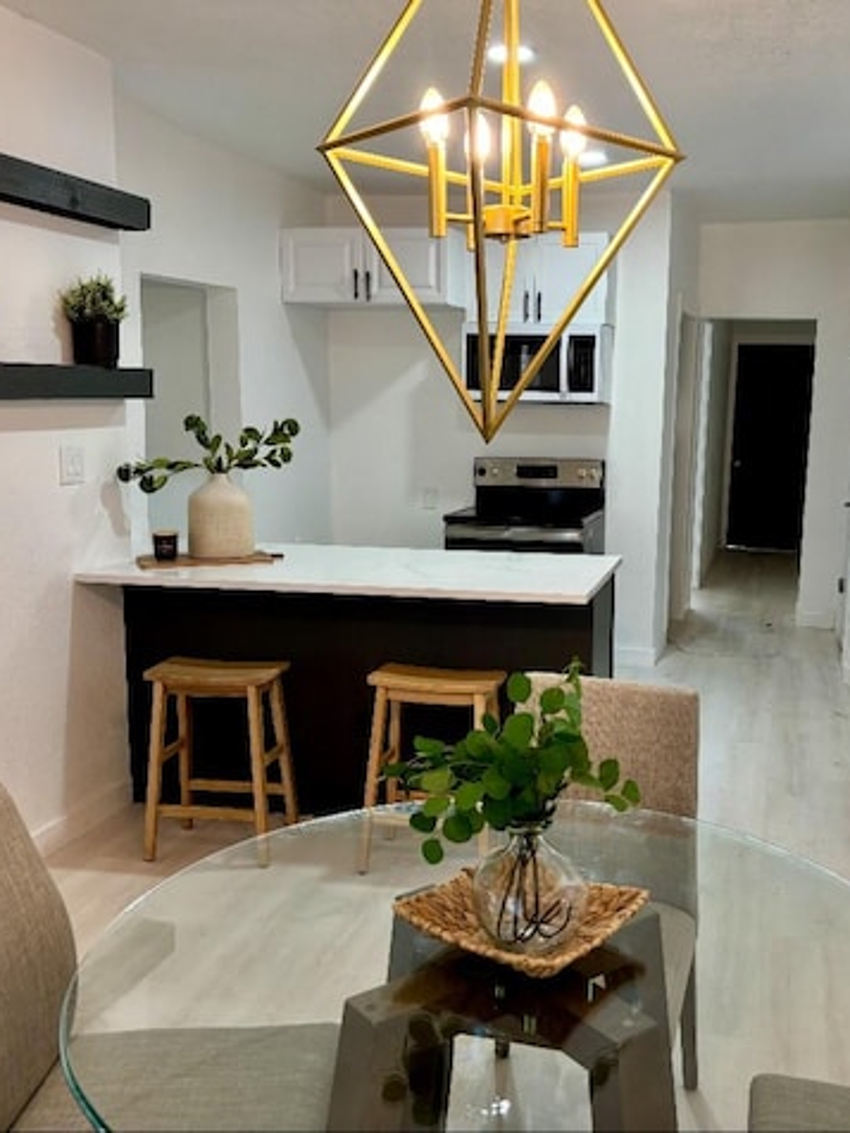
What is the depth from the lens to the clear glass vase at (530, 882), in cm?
157.0
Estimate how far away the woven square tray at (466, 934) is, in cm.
165.8
